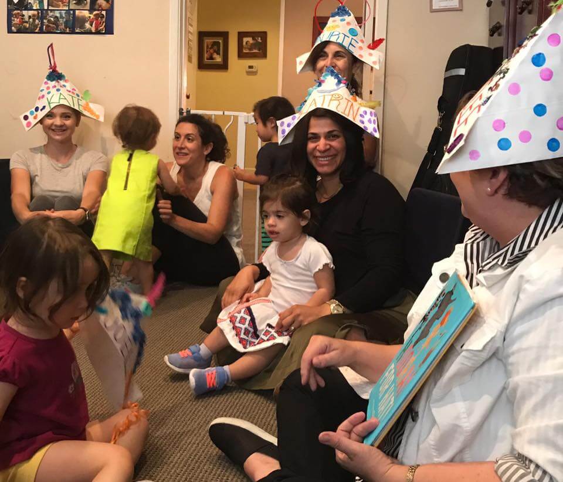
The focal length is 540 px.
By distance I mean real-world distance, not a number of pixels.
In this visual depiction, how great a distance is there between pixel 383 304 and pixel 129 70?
2.44 meters

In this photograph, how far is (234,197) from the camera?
3041mm

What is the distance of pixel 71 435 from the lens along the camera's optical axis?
1.20 meters

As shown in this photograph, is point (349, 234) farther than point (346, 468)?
Yes

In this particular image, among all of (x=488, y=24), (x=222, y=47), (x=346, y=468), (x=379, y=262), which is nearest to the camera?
(x=346, y=468)

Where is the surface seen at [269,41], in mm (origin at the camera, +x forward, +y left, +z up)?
(6285, 139, 2306)

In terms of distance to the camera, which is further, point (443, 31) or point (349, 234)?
point (443, 31)

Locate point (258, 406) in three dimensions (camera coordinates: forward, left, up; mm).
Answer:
(1761, 73, -536)

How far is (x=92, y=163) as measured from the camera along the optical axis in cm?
309

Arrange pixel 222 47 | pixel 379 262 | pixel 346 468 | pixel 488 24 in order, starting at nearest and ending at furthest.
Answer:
pixel 346 468
pixel 379 262
pixel 488 24
pixel 222 47

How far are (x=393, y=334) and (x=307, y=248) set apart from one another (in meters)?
0.44

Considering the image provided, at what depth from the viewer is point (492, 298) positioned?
751 mm

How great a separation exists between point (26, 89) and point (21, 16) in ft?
1.46

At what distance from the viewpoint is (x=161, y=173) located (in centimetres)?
272

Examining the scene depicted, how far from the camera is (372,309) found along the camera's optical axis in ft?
5.60

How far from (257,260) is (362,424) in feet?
8.15

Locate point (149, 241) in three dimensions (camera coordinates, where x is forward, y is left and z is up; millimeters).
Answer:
(2697, 657, -4)

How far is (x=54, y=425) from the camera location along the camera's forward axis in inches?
45.8

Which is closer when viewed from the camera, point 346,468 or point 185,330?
point 346,468

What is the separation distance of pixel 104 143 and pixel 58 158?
43 centimetres

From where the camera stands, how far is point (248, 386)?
1.86 m

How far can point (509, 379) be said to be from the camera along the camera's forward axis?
71cm

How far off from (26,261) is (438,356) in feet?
2.64
